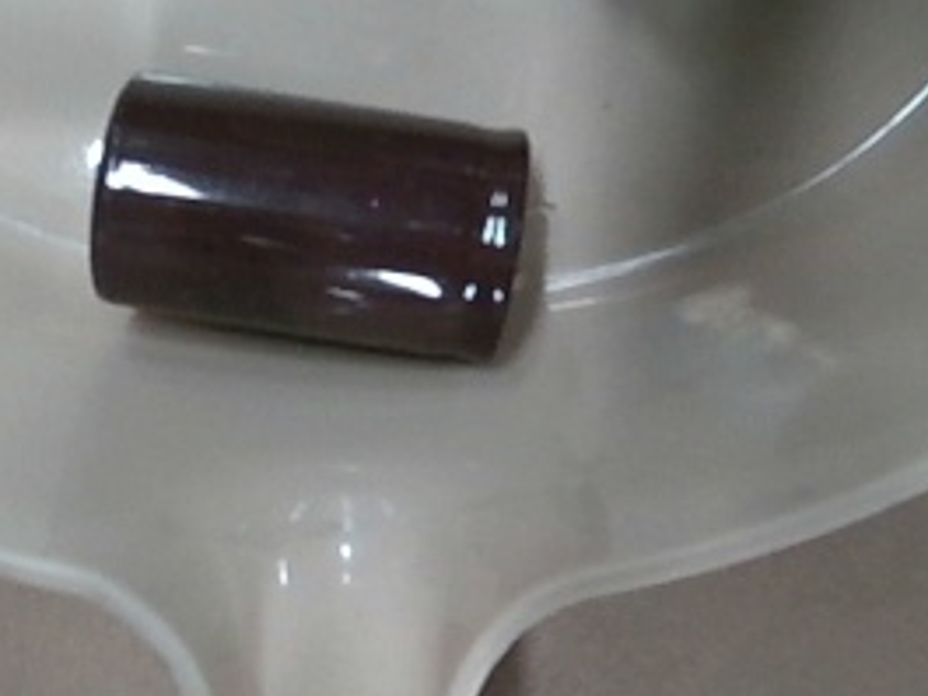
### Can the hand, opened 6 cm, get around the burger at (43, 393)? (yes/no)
No burger in view, so I can't say.

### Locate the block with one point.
(309, 215)

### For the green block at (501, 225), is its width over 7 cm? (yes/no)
There isn't a green block in this view.

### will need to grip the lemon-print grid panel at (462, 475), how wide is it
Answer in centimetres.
I don't see a lemon-print grid panel.

